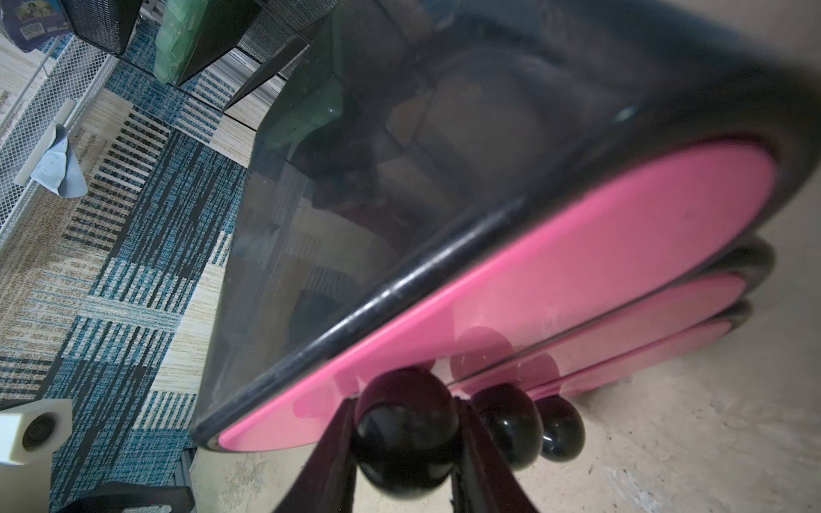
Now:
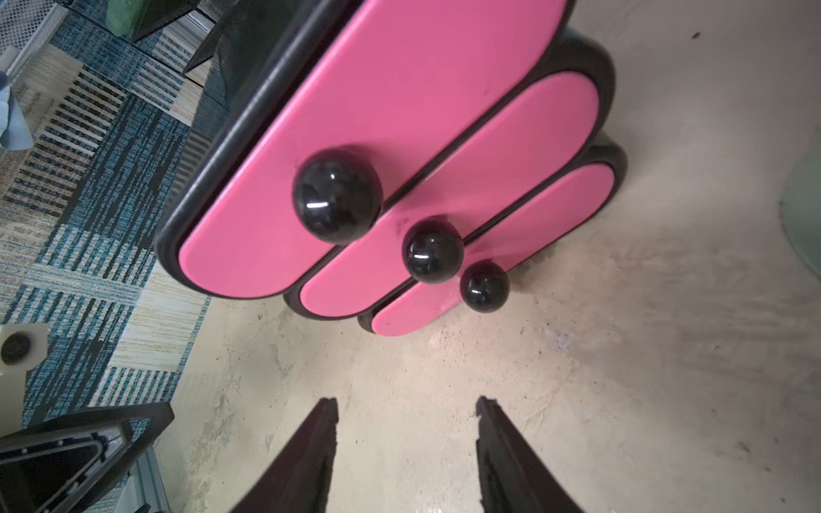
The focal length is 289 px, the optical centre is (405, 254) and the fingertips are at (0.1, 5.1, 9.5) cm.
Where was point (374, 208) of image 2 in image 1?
[448, 440]
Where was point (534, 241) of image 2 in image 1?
[611, 373]
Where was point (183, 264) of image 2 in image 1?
[222, 443]
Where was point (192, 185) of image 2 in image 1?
[233, 393]
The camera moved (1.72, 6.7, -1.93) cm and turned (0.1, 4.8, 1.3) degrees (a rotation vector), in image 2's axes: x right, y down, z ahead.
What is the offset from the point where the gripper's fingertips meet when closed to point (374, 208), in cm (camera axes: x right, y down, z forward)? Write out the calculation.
In image 1: (448, 440)
Lens distortion: small
Corrected for the turn = (448, 440) rotated by (-0.1, -4.8, -1.3) degrees = (428, 438)
Disparity in y = 438 − 208 = 230 px
Pixels from centre = 438 − 254 = 184 px
Depth = (focal length × move down − pixels from centre × move ahead) ÷ disparity = (289 × 6.7 − 184 × (-1.93)) ÷ 230 = (1936.3 − (-355.12)) ÷ 230 = 2291.42 ÷ 230 = 10.0 cm
Right of the camera = (x − centre x) × depth ÷ focal length = (374 − 405) × 10.0 ÷ 289 = -1.1 cm
Down from the camera = (y − centre y) × depth ÷ focal length = (208 − 254) × 10.0 ÷ 289 = -1.6 cm
Offset = (right, down, depth) − fingertips = (-1.1, -1.6, 10.0) − (0.1, 5.1, 9.5) = (-1.2, -6.7, 0.5) cm
Between the fingers? no
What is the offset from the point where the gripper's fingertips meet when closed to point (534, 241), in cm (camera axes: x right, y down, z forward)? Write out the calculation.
In image 1: (611, 373)
Lens distortion: small
Corrected for the turn = (611, 373) rotated by (-0.1, -4.8, -1.3) degrees = (579, 363)
Disparity in y = 363 − 241 = 122 px
Pixels from centre = 363 − 254 = 109 px
Depth = (focal length × move down − pixels from centre × move ahead) ÷ disparity = (289 × 6.7 − 109 × (-1.93)) ÷ 122 = (1936.3 − (-210.37)) ÷ 122 = 2146.67 ÷ 122 = 17.6 cm
Right of the camera = (x − centre x) × depth ÷ focal length = (534 − 405) × 17.6 ÷ 289 = 7.9 cm
Down from the camera = (y − centre y) × depth ÷ focal length = (241 − 254) × 17.6 ÷ 289 = -0.8 cm
Offset = (right, down, depth) − fingertips = (7.9, -0.8, 17.6) − (0.1, 5.1, 9.5) = (7.8, -5.9, 8.1) cm
Between the fingers? no
